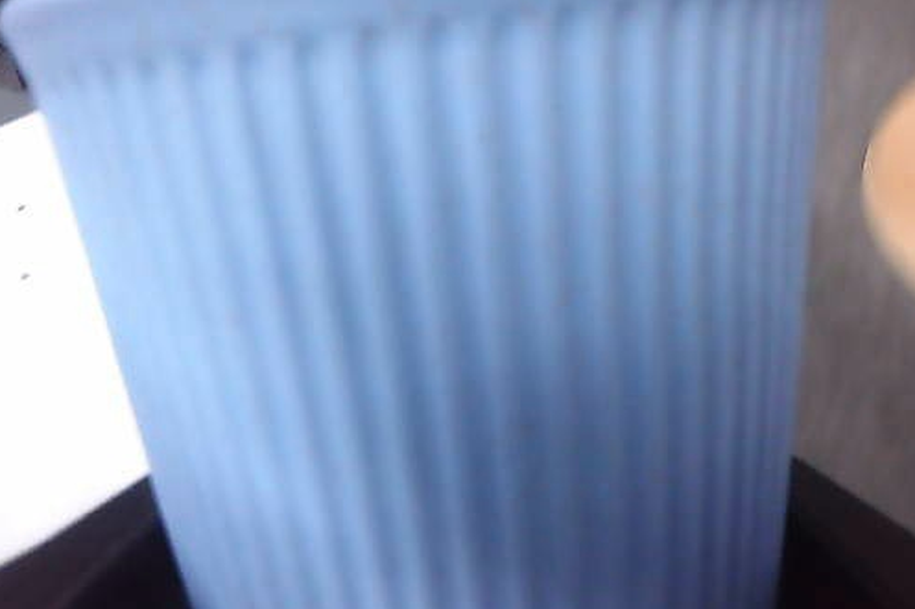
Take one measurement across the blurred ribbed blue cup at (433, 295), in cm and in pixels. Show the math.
True span: about 6.3 cm
Opposite edges: (102, 295), (801, 295)
Apparent span = 801 - 102 = 699 px
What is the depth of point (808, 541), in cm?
9.0
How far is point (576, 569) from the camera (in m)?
0.072
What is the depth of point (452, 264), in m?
0.062
